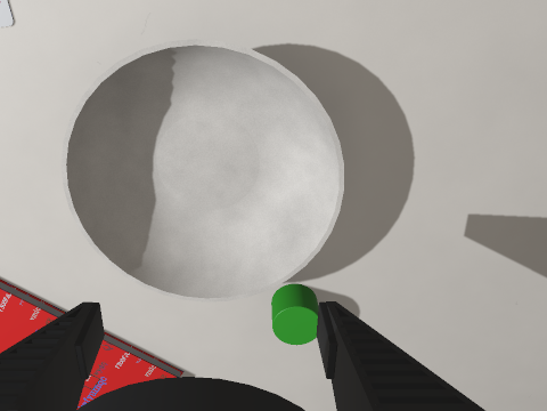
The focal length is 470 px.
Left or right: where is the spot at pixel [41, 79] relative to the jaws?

left

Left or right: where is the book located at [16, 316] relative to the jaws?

left

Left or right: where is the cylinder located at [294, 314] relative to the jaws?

right

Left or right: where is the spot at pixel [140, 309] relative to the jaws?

left

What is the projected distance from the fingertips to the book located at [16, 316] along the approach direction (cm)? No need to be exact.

16

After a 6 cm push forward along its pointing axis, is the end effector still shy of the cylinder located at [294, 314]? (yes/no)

Yes.

